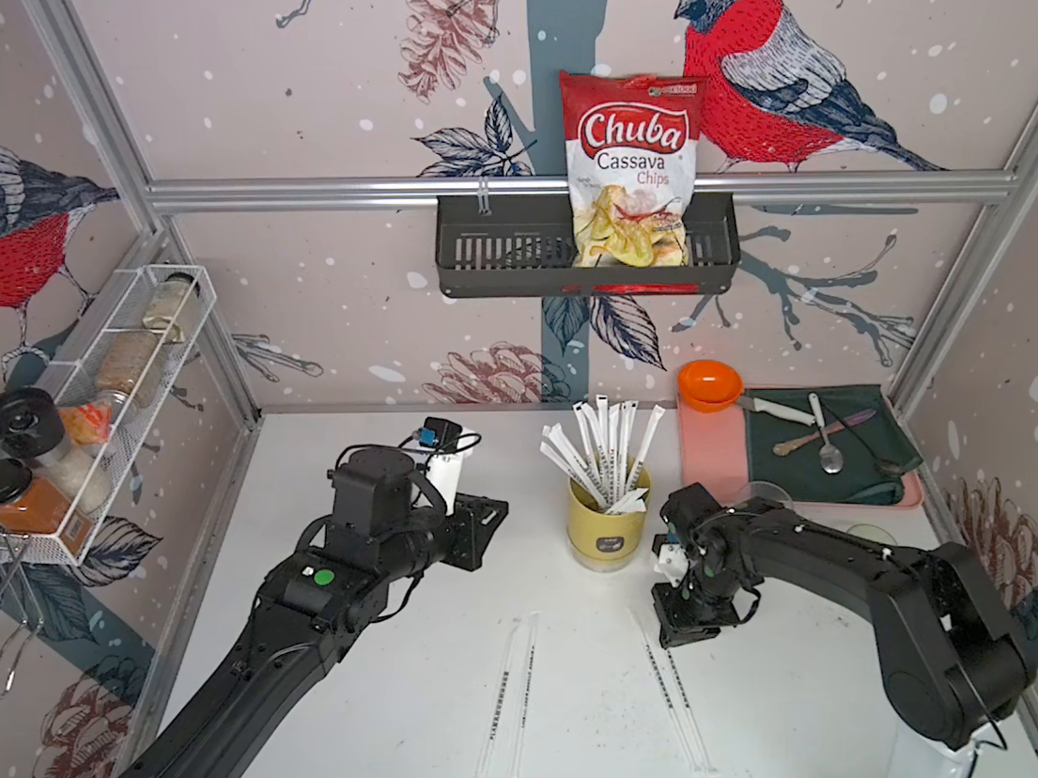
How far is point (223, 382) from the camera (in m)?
1.196
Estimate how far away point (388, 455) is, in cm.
60.7
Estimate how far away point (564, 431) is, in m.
0.902
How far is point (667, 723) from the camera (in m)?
0.872
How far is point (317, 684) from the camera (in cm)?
53.4
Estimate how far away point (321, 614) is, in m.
0.522
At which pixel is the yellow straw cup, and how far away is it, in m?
(601, 541), 0.938 m
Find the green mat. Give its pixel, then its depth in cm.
(858, 449), 115.4 cm
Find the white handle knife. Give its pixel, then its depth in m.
(759, 403), 1.212 m
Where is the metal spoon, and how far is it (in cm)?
(831, 459), 114.6 cm
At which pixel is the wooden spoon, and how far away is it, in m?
(781, 450), 1.150 m
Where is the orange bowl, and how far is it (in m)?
(704, 385), 1.194 m
